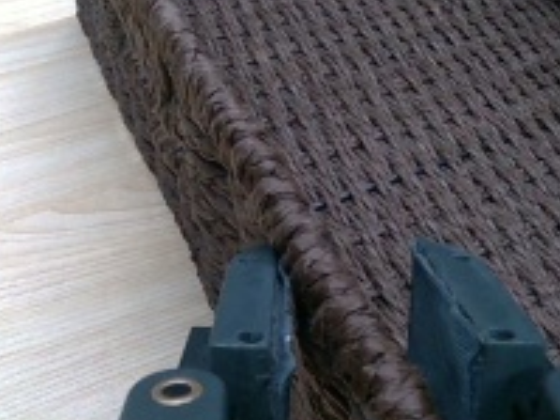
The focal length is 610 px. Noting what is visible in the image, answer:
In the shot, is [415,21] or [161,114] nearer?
[161,114]

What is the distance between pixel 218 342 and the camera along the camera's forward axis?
2.98 inches

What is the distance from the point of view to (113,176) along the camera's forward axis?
268mm

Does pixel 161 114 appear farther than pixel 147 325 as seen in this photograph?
No

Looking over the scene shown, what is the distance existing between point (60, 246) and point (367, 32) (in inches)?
7.13

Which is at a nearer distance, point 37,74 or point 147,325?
point 147,325

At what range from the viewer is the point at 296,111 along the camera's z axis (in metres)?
0.280

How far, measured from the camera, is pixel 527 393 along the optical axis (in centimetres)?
7.5

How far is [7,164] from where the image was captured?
0.888ft

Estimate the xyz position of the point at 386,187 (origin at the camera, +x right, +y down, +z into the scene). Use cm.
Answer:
(4.4, -0.9, 25.1)

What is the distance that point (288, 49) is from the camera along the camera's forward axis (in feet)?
1.005

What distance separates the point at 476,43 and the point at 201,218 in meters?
0.188

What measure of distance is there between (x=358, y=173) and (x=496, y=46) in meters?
0.109

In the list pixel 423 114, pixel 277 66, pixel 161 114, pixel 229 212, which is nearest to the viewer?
pixel 229 212

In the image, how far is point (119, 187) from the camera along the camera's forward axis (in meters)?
0.263

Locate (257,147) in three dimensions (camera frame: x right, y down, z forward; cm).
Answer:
(-0.4, -1.2, 11.7)

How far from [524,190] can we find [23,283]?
7.82 inches

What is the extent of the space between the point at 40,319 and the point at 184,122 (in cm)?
9.8

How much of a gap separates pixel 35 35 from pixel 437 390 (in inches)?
12.57

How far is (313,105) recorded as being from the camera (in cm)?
28.1

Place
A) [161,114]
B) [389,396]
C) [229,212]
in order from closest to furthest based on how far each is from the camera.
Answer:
[389,396], [229,212], [161,114]

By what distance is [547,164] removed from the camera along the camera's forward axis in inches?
10.03

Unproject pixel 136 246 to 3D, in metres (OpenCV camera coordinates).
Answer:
(-0.057, 0.015, 0.242)
